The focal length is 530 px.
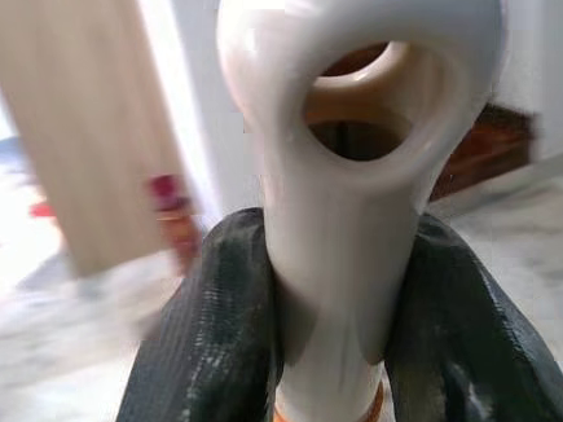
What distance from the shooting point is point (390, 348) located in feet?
0.276

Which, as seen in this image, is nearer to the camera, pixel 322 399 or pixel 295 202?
pixel 295 202

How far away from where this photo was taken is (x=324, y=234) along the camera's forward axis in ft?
0.215

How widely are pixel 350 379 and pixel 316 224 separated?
37 millimetres

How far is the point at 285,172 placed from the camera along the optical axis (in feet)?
0.208

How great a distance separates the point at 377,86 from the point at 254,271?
0.096ft

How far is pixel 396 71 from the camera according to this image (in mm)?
65

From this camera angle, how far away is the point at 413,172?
62mm

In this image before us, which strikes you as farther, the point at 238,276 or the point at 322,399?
the point at 322,399

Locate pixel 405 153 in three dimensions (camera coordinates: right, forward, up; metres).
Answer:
(0.015, 0.062, 0.007)

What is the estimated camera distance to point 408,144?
63 millimetres

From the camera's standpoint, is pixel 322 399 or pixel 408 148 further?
pixel 322 399

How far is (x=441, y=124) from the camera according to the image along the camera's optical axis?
6.2 centimetres

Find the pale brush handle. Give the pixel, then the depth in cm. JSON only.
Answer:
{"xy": [356, 79], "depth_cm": 6.9}

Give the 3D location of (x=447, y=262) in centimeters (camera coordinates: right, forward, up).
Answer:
(2.3, 7.4, -0.7)

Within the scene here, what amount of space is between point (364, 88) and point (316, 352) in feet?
0.136

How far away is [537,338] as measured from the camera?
0.067 metres
